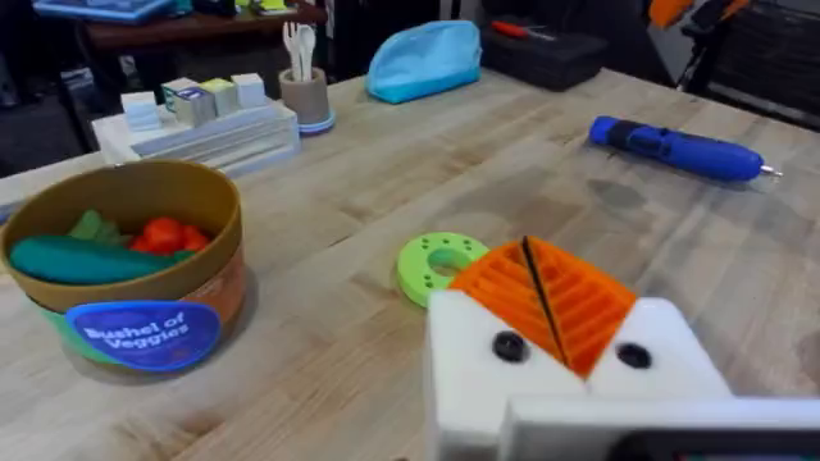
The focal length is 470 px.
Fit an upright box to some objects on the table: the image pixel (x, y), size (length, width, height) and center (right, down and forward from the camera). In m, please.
green ring: [65, 331]; [0.035, 0.005, 0.068]; [-0.200, 0.076, 0.288] m

